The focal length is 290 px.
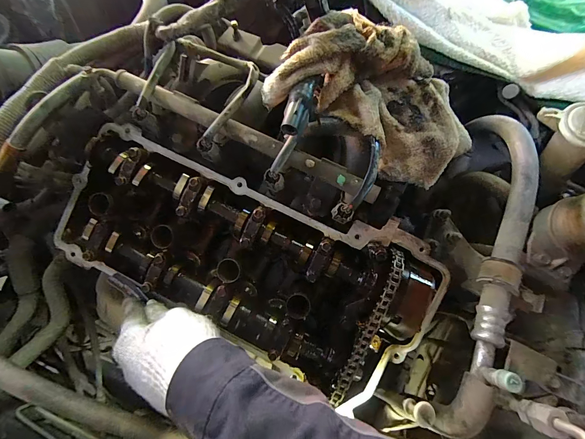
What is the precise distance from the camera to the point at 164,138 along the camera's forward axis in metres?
0.366

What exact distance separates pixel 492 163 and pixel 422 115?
35.0 cm

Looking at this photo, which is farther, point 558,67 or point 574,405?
point 558,67

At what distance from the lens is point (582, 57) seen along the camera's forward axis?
14.72 inches

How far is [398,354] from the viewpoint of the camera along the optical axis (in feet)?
1.092

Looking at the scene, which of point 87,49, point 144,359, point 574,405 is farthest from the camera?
point 87,49

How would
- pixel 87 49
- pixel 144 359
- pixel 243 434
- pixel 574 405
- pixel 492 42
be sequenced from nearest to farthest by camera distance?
1. pixel 243 434
2. pixel 144 359
3. pixel 574 405
4. pixel 87 49
5. pixel 492 42

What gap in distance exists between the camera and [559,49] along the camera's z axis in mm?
396

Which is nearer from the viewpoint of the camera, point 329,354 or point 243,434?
point 243,434

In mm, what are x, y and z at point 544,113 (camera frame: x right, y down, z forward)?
(309, -131, 359)

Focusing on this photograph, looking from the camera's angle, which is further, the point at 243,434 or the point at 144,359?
the point at 144,359

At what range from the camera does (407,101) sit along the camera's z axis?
0.306 meters

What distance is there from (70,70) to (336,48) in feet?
1.034

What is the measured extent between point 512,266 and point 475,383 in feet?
0.386

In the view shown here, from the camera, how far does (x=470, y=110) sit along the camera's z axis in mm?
513

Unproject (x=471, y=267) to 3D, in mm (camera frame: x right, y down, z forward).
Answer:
(222, 59, 362)

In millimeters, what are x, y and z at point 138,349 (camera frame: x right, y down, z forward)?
(-138, 116, 262)

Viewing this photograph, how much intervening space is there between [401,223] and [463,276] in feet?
0.363

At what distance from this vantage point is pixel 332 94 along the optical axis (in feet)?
0.968

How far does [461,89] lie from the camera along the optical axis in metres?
0.501

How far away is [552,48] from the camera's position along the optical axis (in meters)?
0.400

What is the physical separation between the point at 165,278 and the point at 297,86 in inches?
10.27

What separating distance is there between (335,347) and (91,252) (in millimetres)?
310
